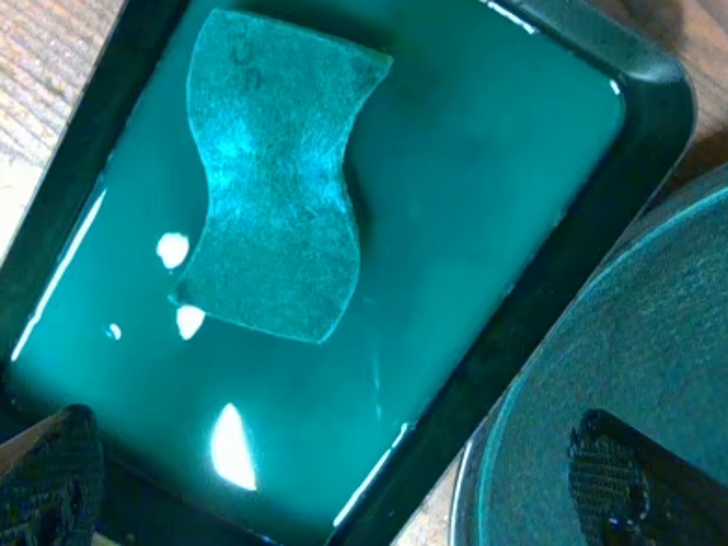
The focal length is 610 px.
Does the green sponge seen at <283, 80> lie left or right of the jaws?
left
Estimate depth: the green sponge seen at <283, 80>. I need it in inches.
8.3 inches
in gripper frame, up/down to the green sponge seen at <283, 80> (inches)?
up by 1.0 inches
